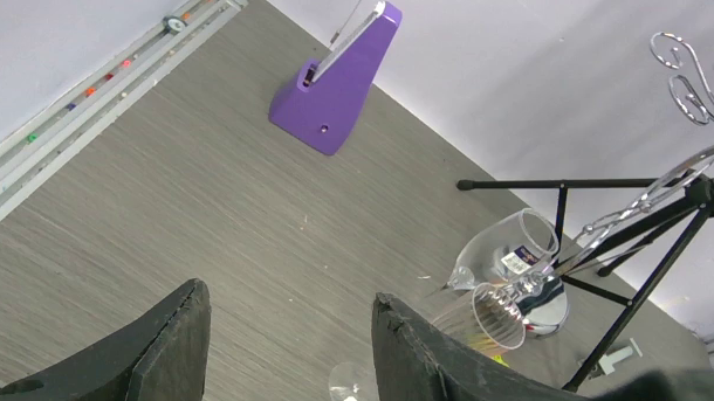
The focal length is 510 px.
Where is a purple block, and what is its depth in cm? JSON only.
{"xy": [317, 106], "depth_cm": 66.2}
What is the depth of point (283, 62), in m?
0.776
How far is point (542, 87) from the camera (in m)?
0.814
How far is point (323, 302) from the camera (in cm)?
57.8
